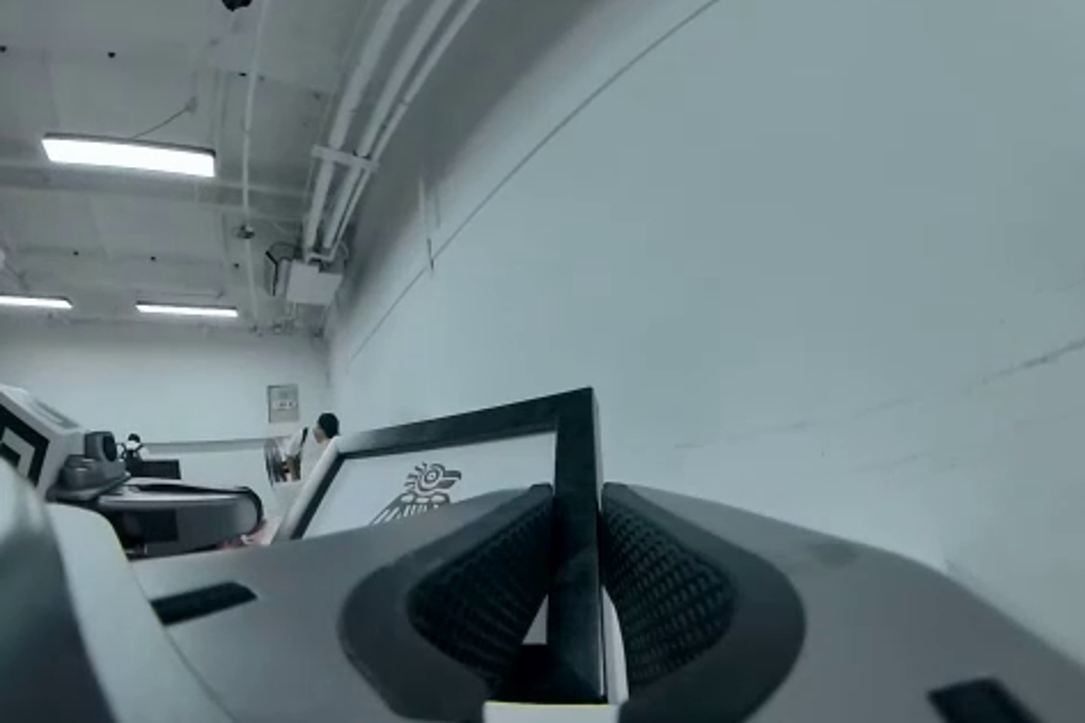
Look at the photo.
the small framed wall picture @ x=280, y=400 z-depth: 162.7 inches
